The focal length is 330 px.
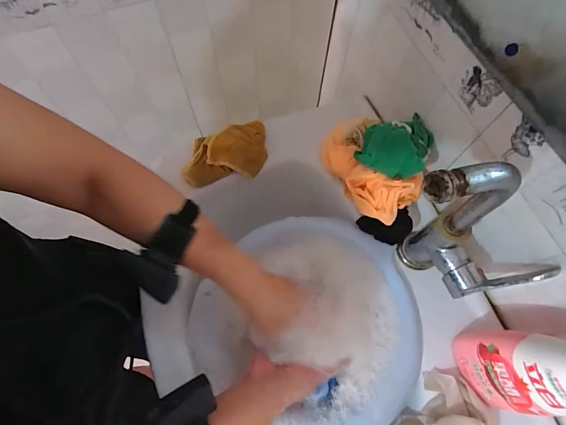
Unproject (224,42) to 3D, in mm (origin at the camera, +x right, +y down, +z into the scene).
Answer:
(-103, -295, 570)

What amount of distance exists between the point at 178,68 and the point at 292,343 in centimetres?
49.9

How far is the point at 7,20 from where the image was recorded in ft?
1.367

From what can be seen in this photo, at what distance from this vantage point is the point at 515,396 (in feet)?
1.160

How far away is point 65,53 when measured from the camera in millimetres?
485

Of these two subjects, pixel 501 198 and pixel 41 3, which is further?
pixel 41 3

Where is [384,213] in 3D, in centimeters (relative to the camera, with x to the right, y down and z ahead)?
(13.4, 0.2, 44.9)

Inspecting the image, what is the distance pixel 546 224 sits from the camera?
355 millimetres

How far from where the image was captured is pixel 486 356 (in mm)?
382

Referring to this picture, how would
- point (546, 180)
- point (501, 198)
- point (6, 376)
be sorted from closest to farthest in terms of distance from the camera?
point (6, 376) → point (501, 198) → point (546, 180)

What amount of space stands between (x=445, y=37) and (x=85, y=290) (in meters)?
0.485

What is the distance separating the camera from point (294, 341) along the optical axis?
38.5cm

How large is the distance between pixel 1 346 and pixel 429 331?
1.559ft

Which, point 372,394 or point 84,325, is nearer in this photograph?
point 84,325

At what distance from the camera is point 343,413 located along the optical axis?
41.7 cm

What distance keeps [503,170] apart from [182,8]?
0.485 metres

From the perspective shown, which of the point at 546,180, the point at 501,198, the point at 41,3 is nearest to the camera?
the point at 501,198

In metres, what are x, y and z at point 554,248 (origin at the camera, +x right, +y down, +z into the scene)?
(0.276, 0.036, 0.357)

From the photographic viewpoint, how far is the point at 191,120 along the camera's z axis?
2.265 ft

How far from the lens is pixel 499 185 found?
0.895 feet

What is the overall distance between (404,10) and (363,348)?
0.441 m

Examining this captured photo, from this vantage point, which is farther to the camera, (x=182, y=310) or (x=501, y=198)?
(x=182, y=310)

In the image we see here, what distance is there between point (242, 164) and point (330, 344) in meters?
0.291
